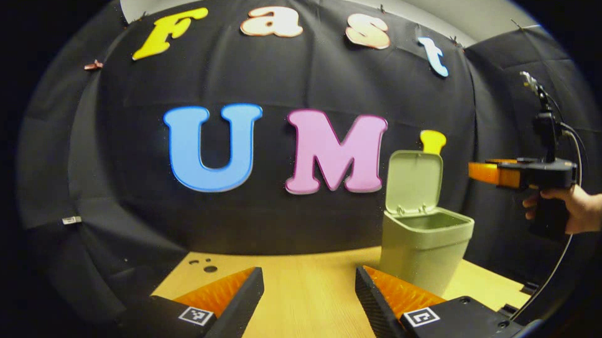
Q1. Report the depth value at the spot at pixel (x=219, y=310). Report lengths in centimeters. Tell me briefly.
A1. I'd estimate 7.2 cm.

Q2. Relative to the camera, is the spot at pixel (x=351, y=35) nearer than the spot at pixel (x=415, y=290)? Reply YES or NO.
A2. NO.

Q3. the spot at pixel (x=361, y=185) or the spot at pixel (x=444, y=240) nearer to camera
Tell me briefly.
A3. Closer: the spot at pixel (x=444, y=240)

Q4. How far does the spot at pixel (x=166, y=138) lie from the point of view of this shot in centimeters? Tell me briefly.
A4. 54.3 cm from the camera.

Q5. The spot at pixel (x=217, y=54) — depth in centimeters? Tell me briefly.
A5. Around 53.1 cm.

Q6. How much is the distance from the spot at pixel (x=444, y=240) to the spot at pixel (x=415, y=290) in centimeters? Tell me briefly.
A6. Around 36.0 cm, point to point.

